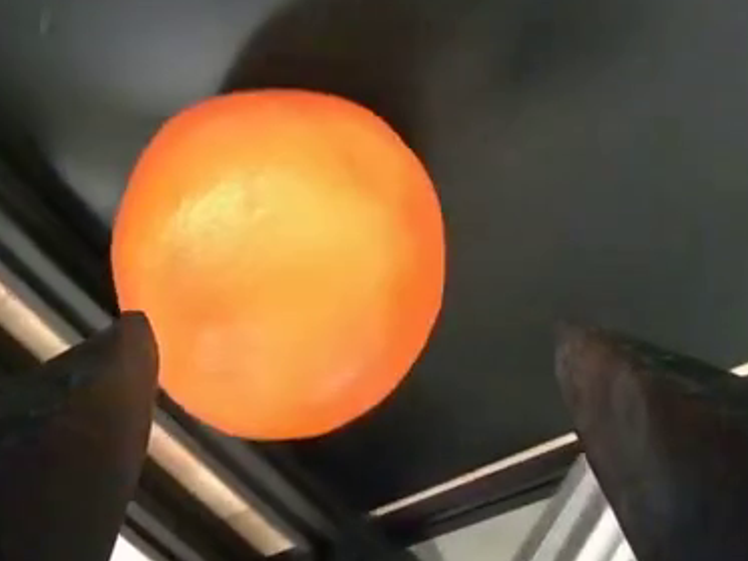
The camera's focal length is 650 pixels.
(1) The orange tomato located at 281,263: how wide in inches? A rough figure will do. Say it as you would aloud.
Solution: three inches
